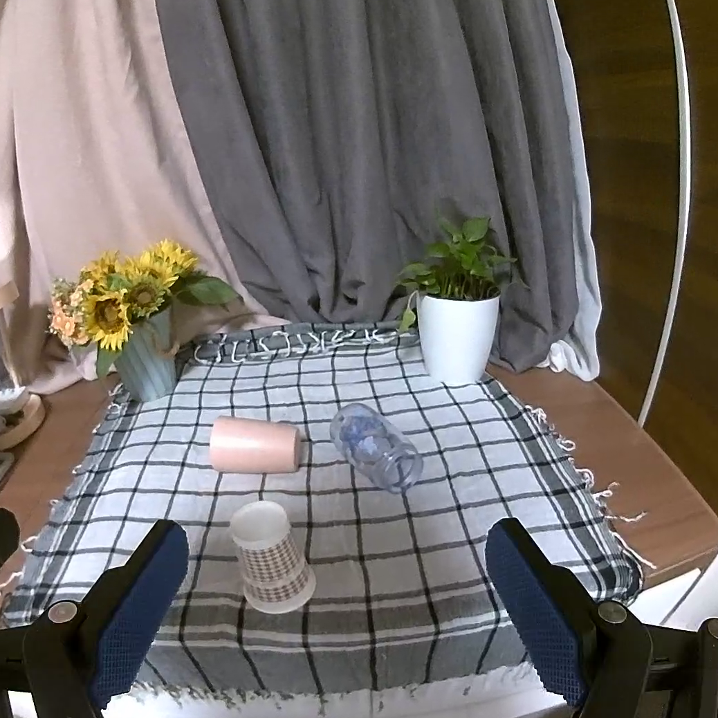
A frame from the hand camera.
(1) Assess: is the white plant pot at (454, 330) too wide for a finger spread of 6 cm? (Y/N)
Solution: Y.
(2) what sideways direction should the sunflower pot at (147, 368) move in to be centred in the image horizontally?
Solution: Right.
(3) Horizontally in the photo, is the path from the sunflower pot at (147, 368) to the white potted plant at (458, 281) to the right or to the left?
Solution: Right.
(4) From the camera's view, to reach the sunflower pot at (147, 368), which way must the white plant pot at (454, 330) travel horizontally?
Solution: Left.
